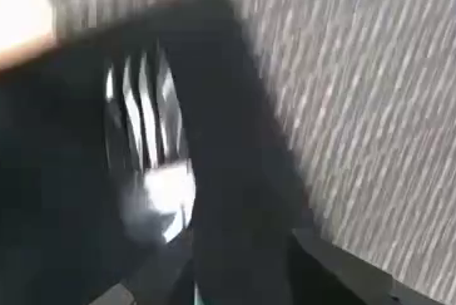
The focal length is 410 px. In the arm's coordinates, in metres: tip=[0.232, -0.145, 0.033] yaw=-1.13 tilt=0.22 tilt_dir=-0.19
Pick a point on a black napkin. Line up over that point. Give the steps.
Black napkin: pixel (15, 210)
Spot straight below the gripper: (221, 215)
Error right in the picture ≈ -0.067 m
Error up in the picture ≈ 0.006 m
Picture right, in the arm's axes = (cos(yaw), sin(yaw)) = (cos(-1.13), sin(-1.13)) = (0.427, -0.904)
Picture up, in the arm's axes = (-sin(yaw), cos(yaw)) = (0.904, 0.427)
Move = error right * picture right + error up * picture up = -0.067 * (0.427, -0.904) + 0.006 * (0.904, 0.427) = (-0.023, 0.063) m
Target = tip + move = (0.232, -0.145) + (-0.023, 0.063) = (0.209, -0.082) m
Length of the move = sqrt((-0.023)^2 + 0.063^2) = 0.067 m
Lined up before the move (within 0.02 m)? 0.067 >= 0.02, so no
